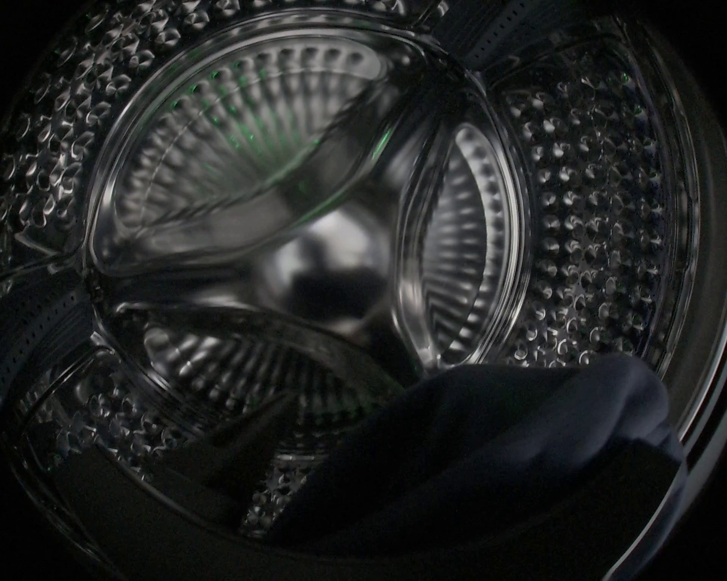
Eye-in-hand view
[request] Camera-to-spot at (371,147) range?
[reply] 12.4 cm.
[request] In this image, which is closer: the spot at (372,146) or the spot at (492,341)?
[reply] The spot at (372,146).
[request] How far does the spot at (490,356) lie from the point of view of this shot?
[reply] 23.5 cm.
[request] I need the depth offset of the spot at (544,298) relative to the spot at (447,123), please.
[reply] 4.9 cm.
[request] How far is the spot at (447,123) to the spot at (485,357)?
[reply] 28.4 cm.
